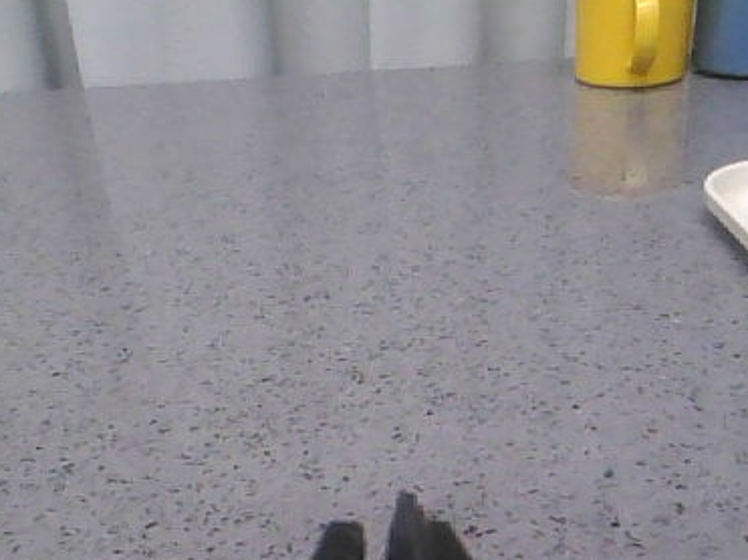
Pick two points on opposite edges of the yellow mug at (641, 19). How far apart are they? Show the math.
True size ~ 6.6 cm
Edge pixels: (577, 19), (692, 19)
Apparent size = 692 - 577 = 115 px
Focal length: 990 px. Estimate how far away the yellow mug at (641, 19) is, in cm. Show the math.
Depth = focal length * true size / apparent size = 990 * 6.6 / 115 = 56.8 cm
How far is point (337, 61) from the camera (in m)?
0.692
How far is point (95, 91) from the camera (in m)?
0.678
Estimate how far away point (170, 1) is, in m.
0.654
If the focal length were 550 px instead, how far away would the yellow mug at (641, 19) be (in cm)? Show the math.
Depth = focal length * true size / apparent size = 550 * 6.6 / 115 = 31.6 cm
